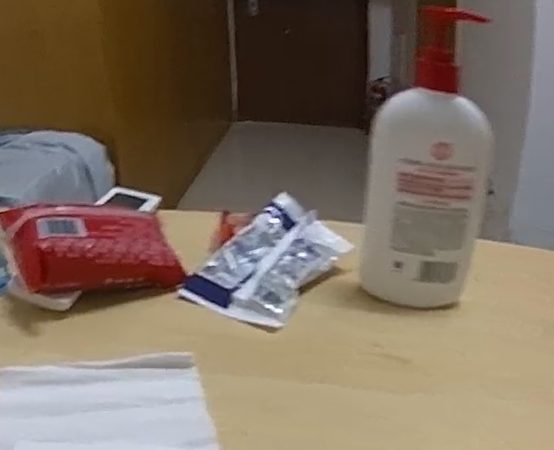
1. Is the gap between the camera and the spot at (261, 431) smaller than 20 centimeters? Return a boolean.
false
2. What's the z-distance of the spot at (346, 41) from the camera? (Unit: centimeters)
380.7 centimeters.
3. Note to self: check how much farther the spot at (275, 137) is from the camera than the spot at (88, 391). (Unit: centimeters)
The gap is 344.1 centimeters.
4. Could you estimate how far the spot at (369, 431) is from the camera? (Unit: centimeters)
24.5 centimeters or so.
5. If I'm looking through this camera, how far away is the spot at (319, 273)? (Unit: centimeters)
It's roughly 37.0 centimeters from the lens.
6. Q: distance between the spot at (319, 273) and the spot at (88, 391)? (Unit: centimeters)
It comes to 18.5 centimeters.
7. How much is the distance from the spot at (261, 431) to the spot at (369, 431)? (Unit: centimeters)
That's roughly 5.6 centimeters.
